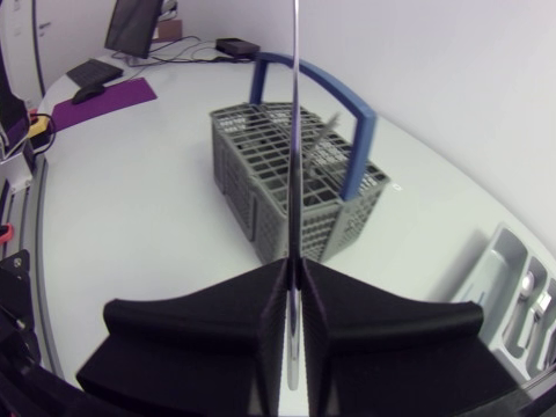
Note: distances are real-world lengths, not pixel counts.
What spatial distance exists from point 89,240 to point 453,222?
24.37 inches

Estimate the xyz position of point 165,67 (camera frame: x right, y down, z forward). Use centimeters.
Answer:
(-45.1, -53.8, 85.4)

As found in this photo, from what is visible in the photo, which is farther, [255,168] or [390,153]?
[390,153]

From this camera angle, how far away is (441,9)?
42.2 centimetres

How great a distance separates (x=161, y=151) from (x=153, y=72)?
0.575 metres

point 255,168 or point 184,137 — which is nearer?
point 255,168

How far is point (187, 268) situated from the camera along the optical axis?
0.311 meters

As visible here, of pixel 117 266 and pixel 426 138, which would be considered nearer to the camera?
pixel 117 266

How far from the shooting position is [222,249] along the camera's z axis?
337 mm

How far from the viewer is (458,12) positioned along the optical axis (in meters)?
0.391

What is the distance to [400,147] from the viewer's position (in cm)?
59.7

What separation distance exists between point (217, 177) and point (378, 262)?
0.890 ft

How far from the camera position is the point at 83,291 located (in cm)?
25.8

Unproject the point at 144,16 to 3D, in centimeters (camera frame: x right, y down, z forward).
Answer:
(-53.3, -71.7, 71.1)

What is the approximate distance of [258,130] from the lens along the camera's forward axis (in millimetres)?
325

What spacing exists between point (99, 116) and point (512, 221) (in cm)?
108.9

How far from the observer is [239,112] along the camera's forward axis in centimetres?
35.1

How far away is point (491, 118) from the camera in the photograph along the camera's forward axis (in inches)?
17.98

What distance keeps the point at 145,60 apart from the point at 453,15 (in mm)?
1173

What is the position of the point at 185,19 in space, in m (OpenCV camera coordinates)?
(-0.795, -1.534, 1.658)

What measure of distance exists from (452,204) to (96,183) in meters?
0.692

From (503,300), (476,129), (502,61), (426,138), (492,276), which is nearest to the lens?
(503,300)

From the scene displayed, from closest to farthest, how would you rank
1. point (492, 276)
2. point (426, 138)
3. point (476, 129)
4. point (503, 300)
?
point (503, 300)
point (492, 276)
point (476, 129)
point (426, 138)
